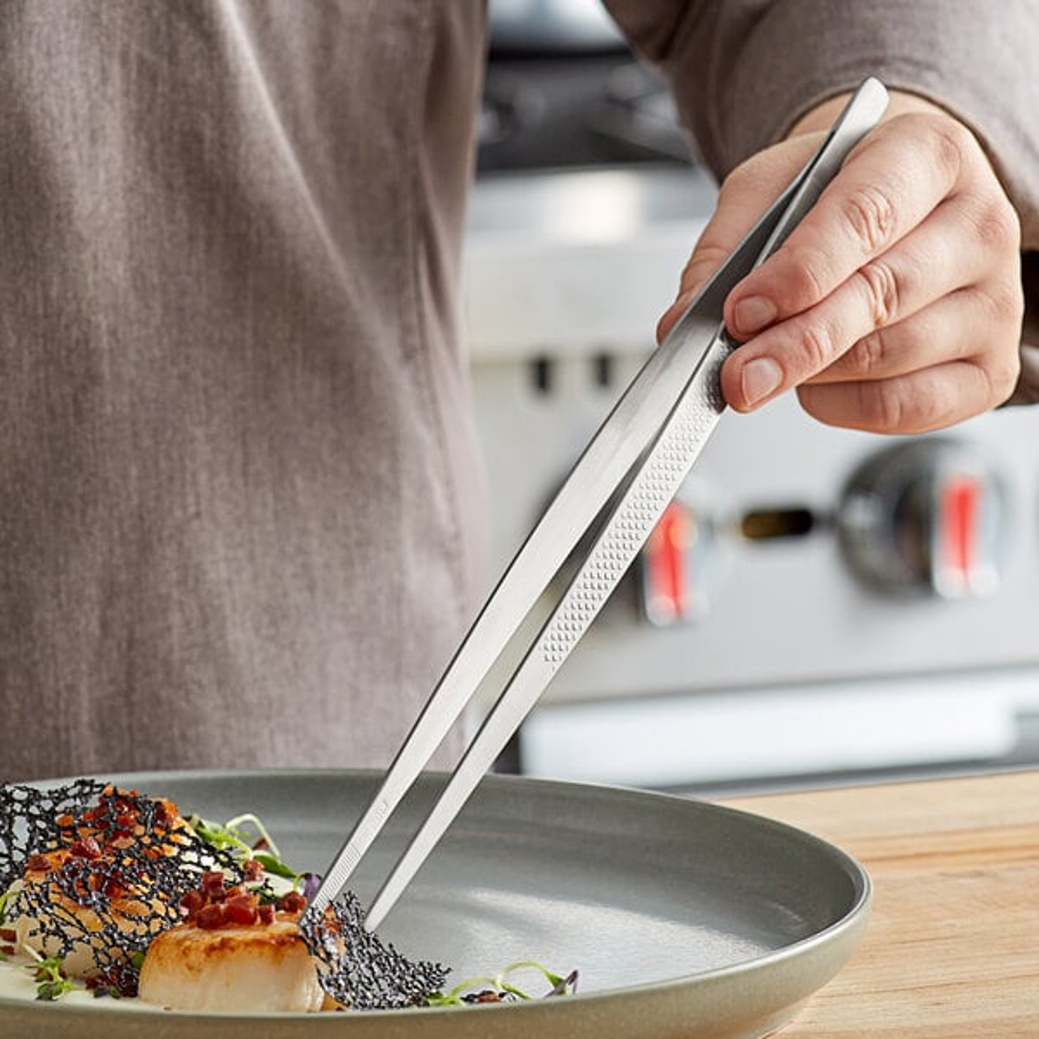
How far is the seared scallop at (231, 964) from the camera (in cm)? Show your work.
Edges: (138, 975), (316, 969)
Real size ≈ 4.4 cm
Size in pixels = √((316 - 138)² + (975 - 969)²) = 178 px
Focal length ≈ 3950 px
Distance = focal length × real size / size in pixels = 3950 × 4.4 / 178 = 97.6 cm
